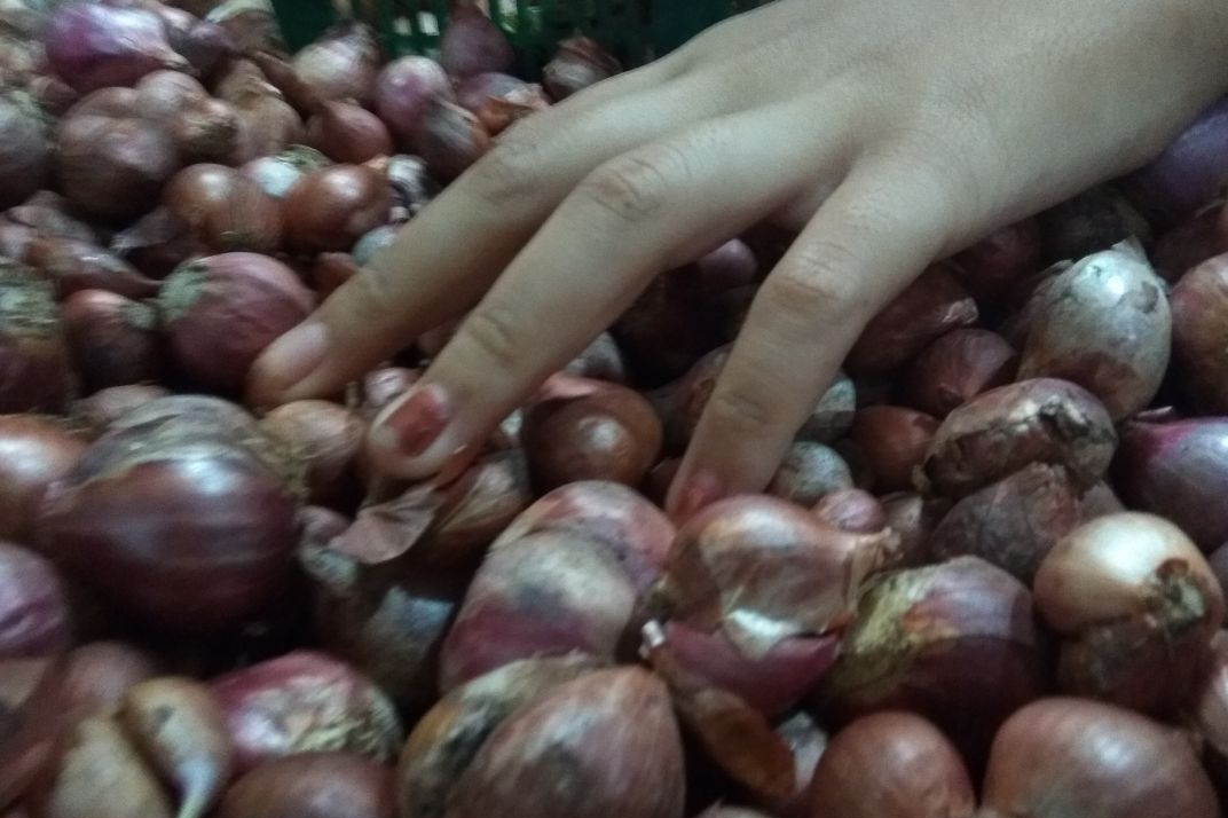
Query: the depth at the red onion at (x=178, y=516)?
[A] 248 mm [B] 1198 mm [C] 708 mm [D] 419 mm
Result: [A]
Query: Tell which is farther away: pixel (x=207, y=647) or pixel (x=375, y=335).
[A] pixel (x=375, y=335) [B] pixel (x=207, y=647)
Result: [A]
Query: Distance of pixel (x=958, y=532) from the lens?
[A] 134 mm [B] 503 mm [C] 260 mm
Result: [C]
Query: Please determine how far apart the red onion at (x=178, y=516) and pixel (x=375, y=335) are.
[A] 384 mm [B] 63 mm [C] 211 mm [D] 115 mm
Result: [B]
